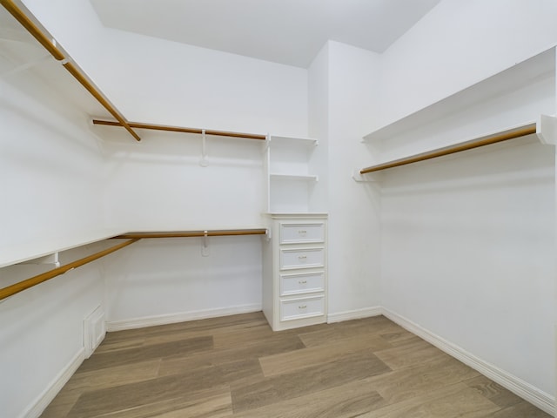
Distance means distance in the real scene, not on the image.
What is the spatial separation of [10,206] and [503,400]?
271cm

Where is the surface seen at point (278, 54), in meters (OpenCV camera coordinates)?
(0.00, -1.63, 2.33)

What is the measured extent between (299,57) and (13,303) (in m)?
2.87

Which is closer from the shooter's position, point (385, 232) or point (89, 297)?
point (89, 297)

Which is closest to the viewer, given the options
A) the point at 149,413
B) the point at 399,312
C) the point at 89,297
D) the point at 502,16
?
the point at 149,413

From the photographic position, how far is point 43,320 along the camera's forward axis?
1.20 meters

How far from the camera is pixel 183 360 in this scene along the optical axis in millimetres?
1556

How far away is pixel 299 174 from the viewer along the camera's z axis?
242 centimetres

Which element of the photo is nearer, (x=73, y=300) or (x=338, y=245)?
(x=73, y=300)

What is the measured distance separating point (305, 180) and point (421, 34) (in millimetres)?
1607

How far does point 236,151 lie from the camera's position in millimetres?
2279

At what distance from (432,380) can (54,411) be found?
6.98 ft

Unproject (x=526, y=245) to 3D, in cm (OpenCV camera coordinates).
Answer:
(139, 20, 124)

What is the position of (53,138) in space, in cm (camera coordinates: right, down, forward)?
(-134, -42, 132)

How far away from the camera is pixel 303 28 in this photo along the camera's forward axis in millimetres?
2012

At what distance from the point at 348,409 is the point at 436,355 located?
0.89m

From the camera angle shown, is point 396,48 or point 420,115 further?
point 396,48

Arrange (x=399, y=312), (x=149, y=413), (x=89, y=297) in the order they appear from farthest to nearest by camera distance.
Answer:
(x=399, y=312) > (x=89, y=297) > (x=149, y=413)

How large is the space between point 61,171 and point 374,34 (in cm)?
275

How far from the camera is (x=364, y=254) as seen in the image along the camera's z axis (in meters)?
2.22

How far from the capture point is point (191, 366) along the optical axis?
150 centimetres

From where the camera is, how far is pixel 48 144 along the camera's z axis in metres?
1.27

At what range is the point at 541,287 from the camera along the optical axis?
1.19 metres
